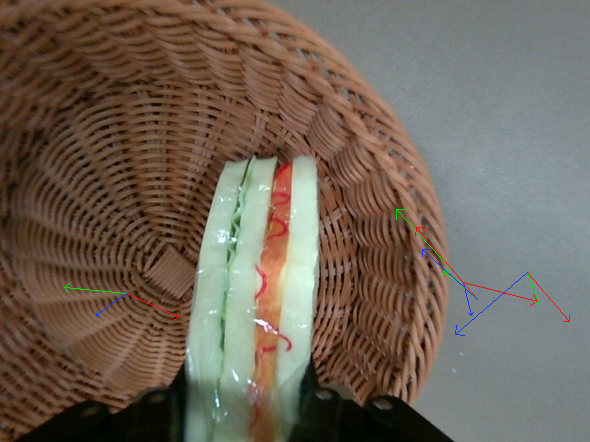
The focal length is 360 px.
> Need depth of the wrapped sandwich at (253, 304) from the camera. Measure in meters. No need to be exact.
0.13 m
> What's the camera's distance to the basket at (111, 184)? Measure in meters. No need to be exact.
0.20 m
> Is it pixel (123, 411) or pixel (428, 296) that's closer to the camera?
pixel (123, 411)
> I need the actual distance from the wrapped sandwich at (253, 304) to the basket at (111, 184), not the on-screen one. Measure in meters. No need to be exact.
0.12 m
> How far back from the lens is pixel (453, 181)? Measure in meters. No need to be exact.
0.20 m
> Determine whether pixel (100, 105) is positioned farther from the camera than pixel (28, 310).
no
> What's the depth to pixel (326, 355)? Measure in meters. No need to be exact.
0.22 m
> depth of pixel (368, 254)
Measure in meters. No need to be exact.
0.19 m
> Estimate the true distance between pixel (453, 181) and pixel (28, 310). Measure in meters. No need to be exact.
0.27 m
